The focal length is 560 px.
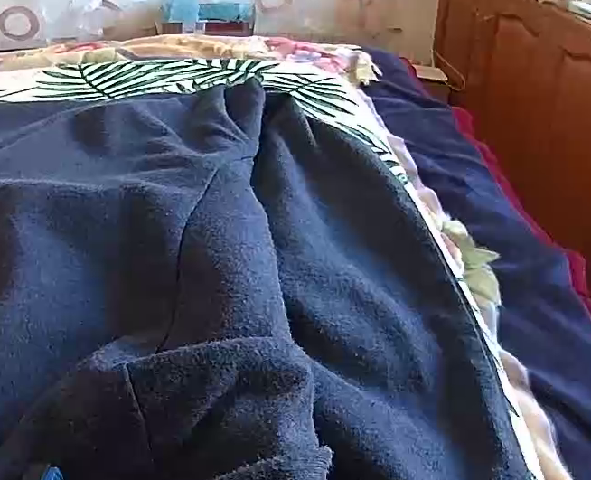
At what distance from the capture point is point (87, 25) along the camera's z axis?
6.132 ft

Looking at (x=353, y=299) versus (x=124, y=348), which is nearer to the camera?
(x=124, y=348)

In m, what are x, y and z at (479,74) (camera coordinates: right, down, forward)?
(0.642, -0.575, 1.819)

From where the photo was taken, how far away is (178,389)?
117mm

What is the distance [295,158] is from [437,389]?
0.131m

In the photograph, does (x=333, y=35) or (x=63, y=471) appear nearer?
(x=63, y=471)

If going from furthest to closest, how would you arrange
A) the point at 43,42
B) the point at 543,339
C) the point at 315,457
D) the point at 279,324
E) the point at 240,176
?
the point at 43,42, the point at 543,339, the point at 240,176, the point at 279,324, the point at 315,457

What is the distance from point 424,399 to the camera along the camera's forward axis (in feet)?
0.504

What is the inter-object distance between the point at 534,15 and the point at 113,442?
5.679 feet

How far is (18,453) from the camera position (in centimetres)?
11.0

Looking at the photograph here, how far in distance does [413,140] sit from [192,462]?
0.947 metres

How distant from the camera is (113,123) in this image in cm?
25.3

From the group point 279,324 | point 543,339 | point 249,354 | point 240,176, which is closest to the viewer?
point 249,354

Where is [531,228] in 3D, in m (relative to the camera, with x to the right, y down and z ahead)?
(0.362, -0.030, 0.813)

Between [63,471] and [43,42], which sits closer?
[63,471]

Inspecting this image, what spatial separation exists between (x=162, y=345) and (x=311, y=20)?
80.20 inches

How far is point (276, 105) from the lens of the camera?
0.288 metres

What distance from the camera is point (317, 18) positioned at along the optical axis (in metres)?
1.989

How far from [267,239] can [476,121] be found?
1847 mm

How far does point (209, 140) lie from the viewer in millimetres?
241

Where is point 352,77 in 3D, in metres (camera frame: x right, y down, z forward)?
(0.139, -0.366, 1.240)

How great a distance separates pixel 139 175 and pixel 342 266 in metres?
0.084

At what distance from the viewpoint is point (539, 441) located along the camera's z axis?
19.09 inches
